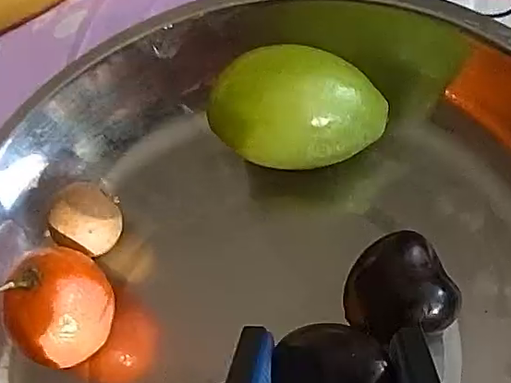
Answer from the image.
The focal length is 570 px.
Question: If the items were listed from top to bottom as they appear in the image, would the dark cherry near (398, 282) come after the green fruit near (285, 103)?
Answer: yes

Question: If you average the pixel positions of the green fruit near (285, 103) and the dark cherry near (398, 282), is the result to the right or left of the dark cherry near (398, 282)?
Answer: left

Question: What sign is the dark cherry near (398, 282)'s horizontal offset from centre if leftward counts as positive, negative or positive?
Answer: negative

